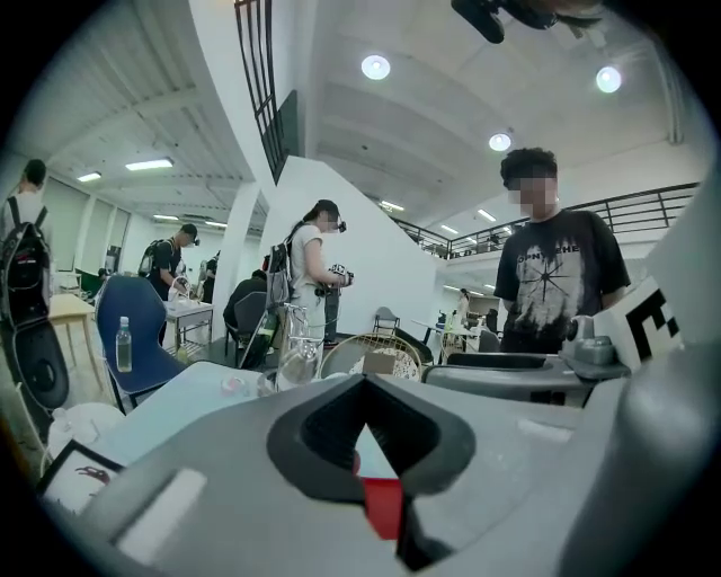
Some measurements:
the point at (x=326, y=215) distance from viewpoint - 4 feet
range to the point at (x=406, y=170) - 16 feet
more distant of the point at (x=417, y=216) / the point at (x=479, y=171) - the point at (x=417, y=216)
3D distance between the point at (x=469, y=200) and the point at (x=238, y=184) - 19 feet
distance from camera to the point at (x=469, y=200) - 14 feet
more distant: the point at (x=238, y=184) or the point at (x=500, y=195) - the point at (x=500, y=195)
the point at (x=417, y=216) → the point at (x=479, y=171) length - 9 feet
